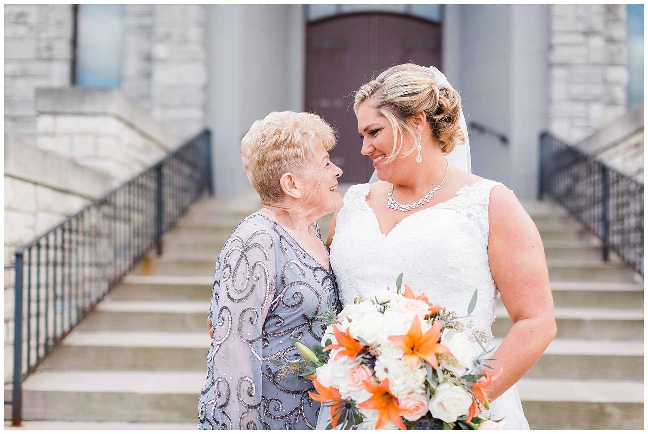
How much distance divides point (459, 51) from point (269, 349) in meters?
8.18

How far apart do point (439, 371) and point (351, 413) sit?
278 millimetres

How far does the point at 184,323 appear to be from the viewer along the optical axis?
4.46 m

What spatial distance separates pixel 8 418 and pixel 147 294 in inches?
66.0

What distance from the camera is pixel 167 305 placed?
4742 mm

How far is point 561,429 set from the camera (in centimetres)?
331

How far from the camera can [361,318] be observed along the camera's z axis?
4.05ft

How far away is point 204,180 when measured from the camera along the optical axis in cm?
707

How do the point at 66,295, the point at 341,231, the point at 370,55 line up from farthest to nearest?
the point at 370,55 > the point at 66,295 > the point at 341,231

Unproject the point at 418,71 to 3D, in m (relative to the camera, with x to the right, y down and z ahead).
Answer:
(0.36, -0.56, 1.82)

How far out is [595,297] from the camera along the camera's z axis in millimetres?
4637

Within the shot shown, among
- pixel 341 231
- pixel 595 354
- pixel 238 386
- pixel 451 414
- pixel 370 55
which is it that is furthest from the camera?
pixel 370 55

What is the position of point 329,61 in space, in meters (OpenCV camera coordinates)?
(0.11, -2.83, 8.59)

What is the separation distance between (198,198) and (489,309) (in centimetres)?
571

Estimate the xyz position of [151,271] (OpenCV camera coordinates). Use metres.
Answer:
(-1.95, 0.61, 5.33)

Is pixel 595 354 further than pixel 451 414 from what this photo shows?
Yes

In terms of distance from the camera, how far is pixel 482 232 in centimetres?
168

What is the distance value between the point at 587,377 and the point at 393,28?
6.64 meters

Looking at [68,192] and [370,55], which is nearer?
[68,192]

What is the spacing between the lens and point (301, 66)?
28.2ft

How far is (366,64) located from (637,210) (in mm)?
5069

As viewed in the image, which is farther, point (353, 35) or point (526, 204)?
point (353, 35)

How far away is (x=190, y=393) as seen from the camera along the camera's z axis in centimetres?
347
